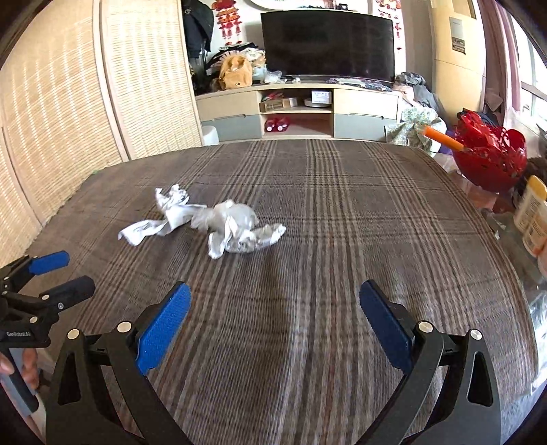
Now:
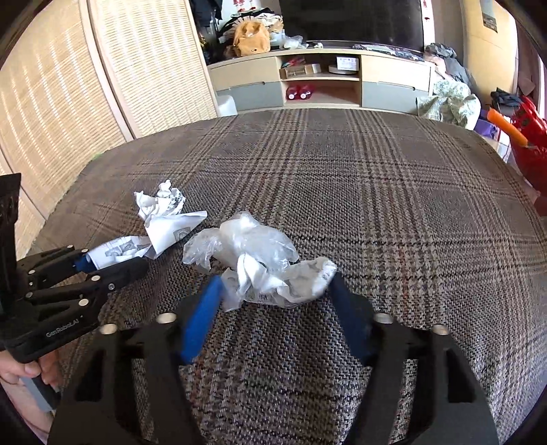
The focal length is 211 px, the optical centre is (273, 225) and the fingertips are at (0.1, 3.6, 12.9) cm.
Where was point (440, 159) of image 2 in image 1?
[375, 169]
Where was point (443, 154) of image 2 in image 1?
[379, 166]
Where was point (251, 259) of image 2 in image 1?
[233, 221]
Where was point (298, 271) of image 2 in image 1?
[263, 230]
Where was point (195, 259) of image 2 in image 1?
[199, 224]
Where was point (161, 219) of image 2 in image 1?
[175, 206]
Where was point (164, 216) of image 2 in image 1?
[178, 204]
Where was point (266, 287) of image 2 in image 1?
[242, 237]
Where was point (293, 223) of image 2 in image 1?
[259, 210]
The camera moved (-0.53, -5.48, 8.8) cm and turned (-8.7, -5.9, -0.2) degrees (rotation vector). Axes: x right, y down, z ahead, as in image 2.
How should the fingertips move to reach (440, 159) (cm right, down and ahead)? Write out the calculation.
Match in image 1: (375, 169)
Lens distortion: too large to triangulate
Estimated depth: about 19.2 cm
Right of the camera: about 21.0 cm
Down from the camera: about -8.3 cm
Offset = (right, down, depth) - fingertips = (21.0, -8.3, 19.2) - (0.1, 3.6, 12.9) = (20.9, -11.9, 6.3) cm
Between the fingers? no
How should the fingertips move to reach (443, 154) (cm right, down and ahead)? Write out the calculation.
Match in image 1: (379, 166)
Lens distortion: too large to triangulate
Estimated depth: about 19.7 cm
Right of the camera: about 22.4 cm
Down from the camera: about -9.3 cm
Offset = (right, down, depth) - fingertips = (22.4, -9.3, 19.7) - (0.1, 3.6, 12.9) = (22.3, -12.9, 6.8) cm
Between the fingers? no
